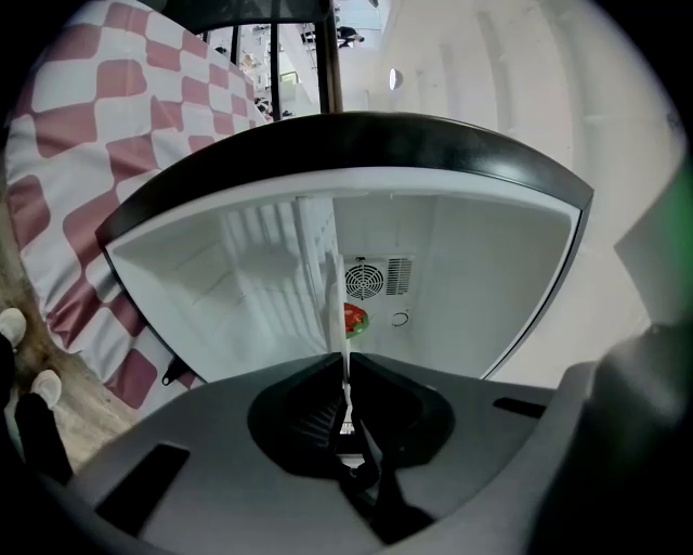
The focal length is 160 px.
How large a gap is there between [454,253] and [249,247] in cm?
34.8

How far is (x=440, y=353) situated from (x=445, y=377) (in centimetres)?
25.4

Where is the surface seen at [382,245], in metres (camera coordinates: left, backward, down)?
(-0.065, -0.280, -0.054)

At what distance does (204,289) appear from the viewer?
202mm

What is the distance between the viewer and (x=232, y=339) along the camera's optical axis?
0.834ft

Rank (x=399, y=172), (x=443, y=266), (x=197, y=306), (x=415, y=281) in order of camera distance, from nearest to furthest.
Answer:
(x=399, y=172) < (x=197, y=306) < (x=443, y=266) < (x=415, y=281)

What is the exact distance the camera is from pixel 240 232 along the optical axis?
0.863ft

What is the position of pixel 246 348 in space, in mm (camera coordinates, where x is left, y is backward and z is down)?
(205, -290, 149)

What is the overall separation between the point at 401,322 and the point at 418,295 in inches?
3.43

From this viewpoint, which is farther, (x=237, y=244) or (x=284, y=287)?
(x=284, y=287)

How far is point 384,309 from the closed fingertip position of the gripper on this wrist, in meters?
0.263

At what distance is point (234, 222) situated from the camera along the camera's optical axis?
25.2 centimetres

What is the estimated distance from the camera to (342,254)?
0.291 m

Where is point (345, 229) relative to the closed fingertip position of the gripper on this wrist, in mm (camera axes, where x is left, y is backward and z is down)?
(8, -157, -132)

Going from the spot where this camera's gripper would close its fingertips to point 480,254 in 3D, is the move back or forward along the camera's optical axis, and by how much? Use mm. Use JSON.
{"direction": "forward", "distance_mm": 52}

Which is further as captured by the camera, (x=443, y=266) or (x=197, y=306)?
(x=443, y=266)

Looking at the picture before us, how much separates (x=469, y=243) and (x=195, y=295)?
380 millimetres

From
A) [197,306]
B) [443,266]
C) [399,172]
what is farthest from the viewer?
[443,266]

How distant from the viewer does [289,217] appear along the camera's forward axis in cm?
25.3

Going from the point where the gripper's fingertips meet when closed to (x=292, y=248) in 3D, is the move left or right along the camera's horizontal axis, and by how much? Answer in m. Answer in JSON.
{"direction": "left", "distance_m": 0.104}

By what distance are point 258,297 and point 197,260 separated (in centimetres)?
16.8

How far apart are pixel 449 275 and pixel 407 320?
0.182 metres

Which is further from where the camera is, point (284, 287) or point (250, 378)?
point (284, 287)

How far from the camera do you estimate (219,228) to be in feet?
0.771

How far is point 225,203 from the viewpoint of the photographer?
5.9cm

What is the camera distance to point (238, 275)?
29.1 cm

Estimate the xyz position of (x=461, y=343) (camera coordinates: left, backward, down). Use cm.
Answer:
(-17.0, -20.1, 9.8)
